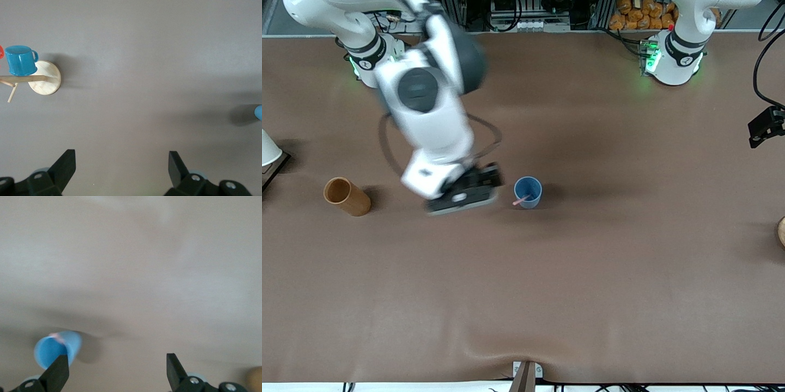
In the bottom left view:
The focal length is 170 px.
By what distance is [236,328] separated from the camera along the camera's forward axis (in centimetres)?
44.5

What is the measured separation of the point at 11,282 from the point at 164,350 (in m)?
0.461

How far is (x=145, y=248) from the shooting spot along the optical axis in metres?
0.445

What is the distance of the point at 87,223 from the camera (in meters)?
0.447

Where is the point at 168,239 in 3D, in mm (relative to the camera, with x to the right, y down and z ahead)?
(97, -143, 442)

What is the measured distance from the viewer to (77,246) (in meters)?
0.450

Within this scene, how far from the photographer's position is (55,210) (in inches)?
17.66

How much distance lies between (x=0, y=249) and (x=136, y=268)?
383mm

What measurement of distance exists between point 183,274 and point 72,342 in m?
0.326

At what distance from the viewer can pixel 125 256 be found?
1.466 feet

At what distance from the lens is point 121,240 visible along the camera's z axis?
1.462 feet

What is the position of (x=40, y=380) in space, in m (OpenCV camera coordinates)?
(-0.062, 0.059, 0.111)

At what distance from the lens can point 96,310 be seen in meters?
0.455

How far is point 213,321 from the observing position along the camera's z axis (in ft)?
1.466

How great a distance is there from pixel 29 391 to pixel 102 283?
1.203 feet

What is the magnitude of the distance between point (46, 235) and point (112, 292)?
0.785ft

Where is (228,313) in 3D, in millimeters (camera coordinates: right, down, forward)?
(261, 53, 445)

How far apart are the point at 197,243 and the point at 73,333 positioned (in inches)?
16.02
